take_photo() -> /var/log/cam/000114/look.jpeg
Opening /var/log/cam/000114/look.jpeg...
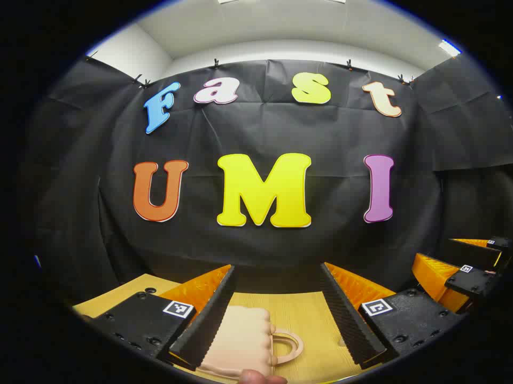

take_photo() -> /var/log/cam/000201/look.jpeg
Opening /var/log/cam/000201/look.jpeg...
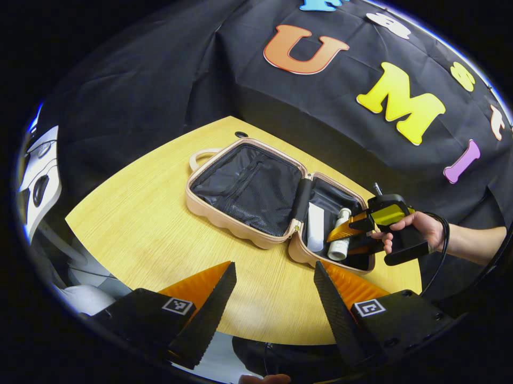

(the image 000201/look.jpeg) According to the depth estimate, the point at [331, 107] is 50.2 centimeters from the camera.
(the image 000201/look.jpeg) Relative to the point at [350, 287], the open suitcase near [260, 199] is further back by 23.7 centimeters.
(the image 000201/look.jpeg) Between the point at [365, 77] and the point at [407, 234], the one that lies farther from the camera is the point at [365, 77].
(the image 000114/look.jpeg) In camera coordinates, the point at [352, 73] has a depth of 55.4 centimeters.
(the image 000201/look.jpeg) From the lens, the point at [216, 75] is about 53.2 centimeters away.
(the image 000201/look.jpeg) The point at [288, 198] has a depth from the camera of 35.3 centimeters.
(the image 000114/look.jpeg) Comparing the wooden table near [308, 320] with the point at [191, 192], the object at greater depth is the point at [191, 192].
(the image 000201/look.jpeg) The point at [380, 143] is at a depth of 50.5 centimeters.
